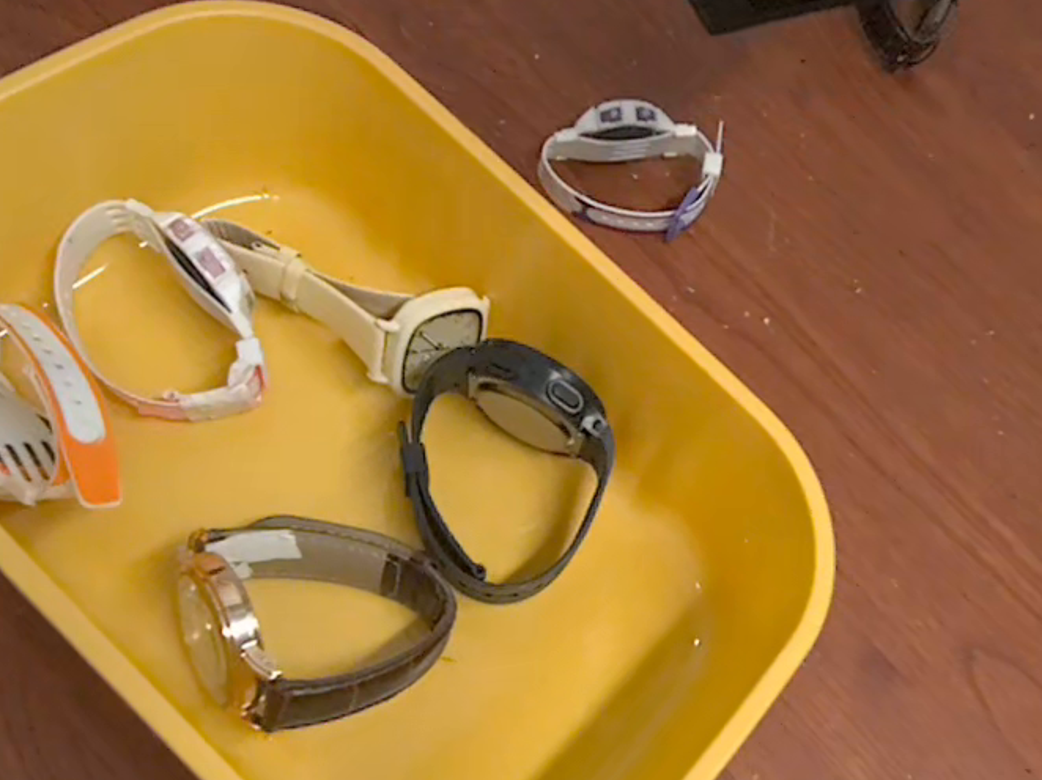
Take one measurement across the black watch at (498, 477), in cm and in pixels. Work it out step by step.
Real span ≈ 6.8 cm
Endpoints: (463, 593), (537, 351)
Apparent span = √((537 - 463)² + (593 - 351)²) = 253 px
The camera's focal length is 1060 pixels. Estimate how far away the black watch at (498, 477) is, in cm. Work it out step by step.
Depth = focal length × real span / apparent span = 1060 × 6.8 / 253 = 28.5 cm
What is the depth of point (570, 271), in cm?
30.7
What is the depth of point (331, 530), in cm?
29.2
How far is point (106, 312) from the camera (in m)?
0.32
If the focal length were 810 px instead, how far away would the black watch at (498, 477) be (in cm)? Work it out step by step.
Depth = focal length × real span / apparent span = 810 × 6.8 / 253 = 21.8 cm
